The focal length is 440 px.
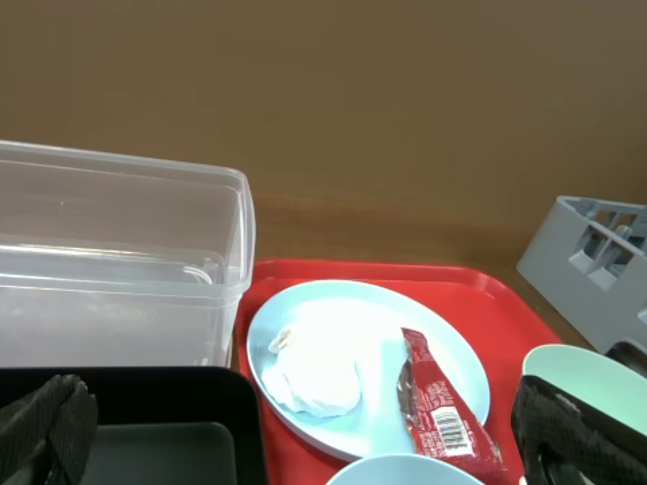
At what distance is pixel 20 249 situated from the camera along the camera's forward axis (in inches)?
15.13

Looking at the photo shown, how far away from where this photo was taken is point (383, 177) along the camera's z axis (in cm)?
62.3

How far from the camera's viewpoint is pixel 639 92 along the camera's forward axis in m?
0.61

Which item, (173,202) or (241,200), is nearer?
(241,200)

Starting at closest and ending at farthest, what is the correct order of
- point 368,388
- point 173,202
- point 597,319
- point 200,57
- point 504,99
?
point 368,388 → point 173,202 → point 597,319 → point 200,57 → point 504,99

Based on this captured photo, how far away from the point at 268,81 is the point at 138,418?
410mm

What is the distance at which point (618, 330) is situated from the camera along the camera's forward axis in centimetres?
42.3

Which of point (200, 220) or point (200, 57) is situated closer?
point (200, 220)

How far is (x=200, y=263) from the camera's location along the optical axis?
0.42m

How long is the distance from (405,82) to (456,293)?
0.27 meters

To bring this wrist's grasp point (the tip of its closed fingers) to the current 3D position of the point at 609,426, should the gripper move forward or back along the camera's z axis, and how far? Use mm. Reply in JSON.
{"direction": "back", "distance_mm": 24}

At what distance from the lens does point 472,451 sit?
0.27 metres

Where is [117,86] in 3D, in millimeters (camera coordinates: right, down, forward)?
(-245, -186, 509)

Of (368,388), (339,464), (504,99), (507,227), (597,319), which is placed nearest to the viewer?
(339,464)

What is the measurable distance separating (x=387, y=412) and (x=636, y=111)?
59.0cm

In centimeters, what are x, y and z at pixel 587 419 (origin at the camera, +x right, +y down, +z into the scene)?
(4.4, 2.9, 7.4)

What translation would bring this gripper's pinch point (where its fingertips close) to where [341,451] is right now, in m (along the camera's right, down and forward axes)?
(0.016, 0.095, 0.175)

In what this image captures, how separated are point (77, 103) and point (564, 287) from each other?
0.60 m

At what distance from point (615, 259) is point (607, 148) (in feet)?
0.95

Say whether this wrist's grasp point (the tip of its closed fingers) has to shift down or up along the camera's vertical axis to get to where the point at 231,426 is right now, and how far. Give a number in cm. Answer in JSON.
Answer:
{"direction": "down", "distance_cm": 8.4}

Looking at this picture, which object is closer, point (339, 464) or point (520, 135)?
point (339, 464)

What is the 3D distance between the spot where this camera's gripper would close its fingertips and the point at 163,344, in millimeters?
191

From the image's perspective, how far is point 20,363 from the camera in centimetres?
25.9

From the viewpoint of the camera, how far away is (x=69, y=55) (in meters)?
0.48

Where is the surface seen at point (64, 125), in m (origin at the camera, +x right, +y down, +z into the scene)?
(-0.320, -0.144, 0.521)

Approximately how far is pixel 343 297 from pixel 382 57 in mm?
312

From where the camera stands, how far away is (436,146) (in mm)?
611
